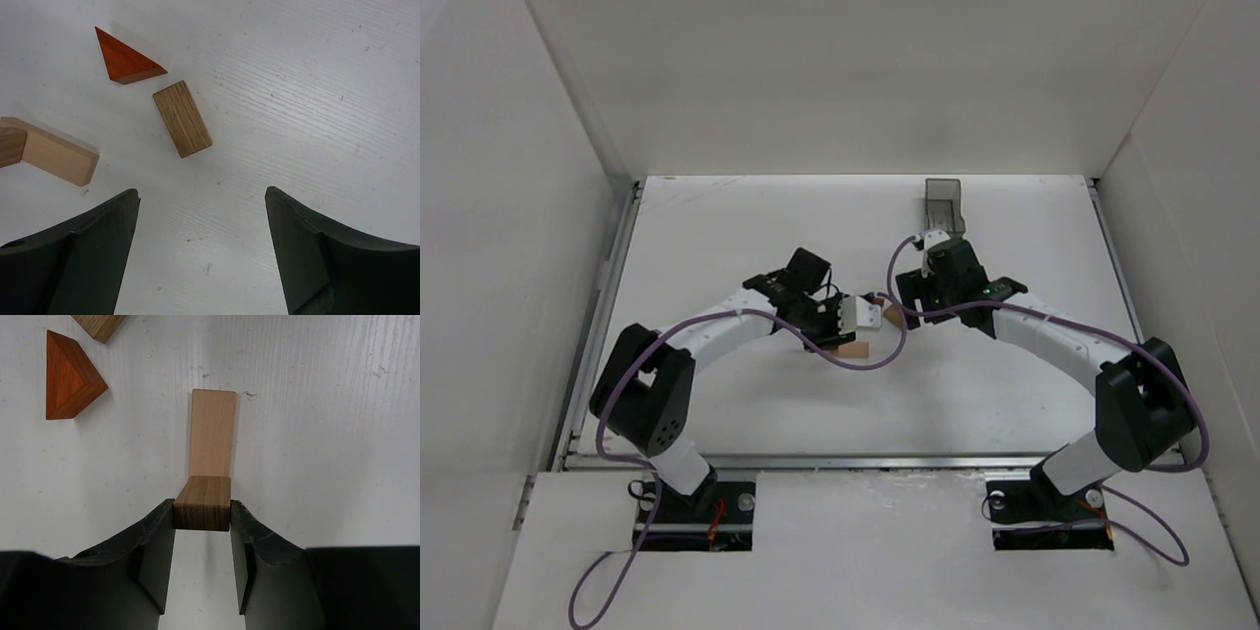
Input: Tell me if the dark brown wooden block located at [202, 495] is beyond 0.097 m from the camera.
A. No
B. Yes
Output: B
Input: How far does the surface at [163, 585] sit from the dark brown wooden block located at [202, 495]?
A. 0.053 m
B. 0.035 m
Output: A
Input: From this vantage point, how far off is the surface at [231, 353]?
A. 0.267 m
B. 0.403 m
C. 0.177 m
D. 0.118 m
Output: C
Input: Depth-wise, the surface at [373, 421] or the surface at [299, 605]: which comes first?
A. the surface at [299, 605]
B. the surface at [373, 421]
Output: A
